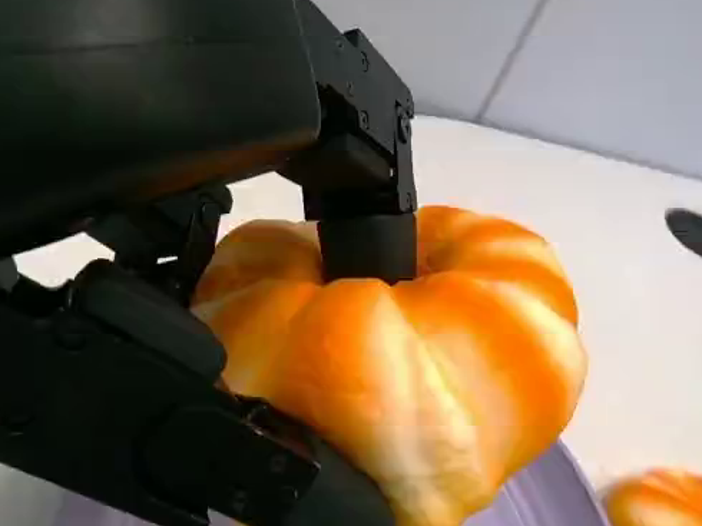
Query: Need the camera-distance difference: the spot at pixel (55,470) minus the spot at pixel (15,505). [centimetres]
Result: about -11.5 cm
